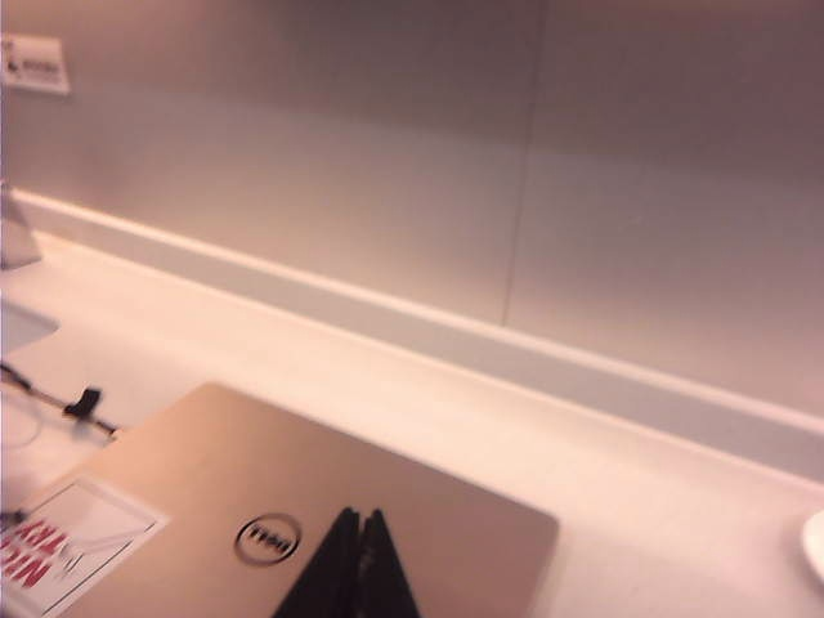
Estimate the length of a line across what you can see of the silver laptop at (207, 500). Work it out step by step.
True span ≈ 32.5 cm
Opposite edges: (30, 500), (509, 500)
Span in pixels = 509 − 30 = 479 px
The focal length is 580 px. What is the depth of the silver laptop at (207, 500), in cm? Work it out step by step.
Distance = focal length × true span / span in pixels = 580 × 32.5 / 479 = 39.4 cm
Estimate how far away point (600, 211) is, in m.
0.484
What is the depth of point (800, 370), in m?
0.462
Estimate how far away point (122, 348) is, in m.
0.604
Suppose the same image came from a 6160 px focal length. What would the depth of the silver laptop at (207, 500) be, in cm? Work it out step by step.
Distance = focal length × true span / span in pixels = 6160 × 32.5 / 479 = 418.0 cm
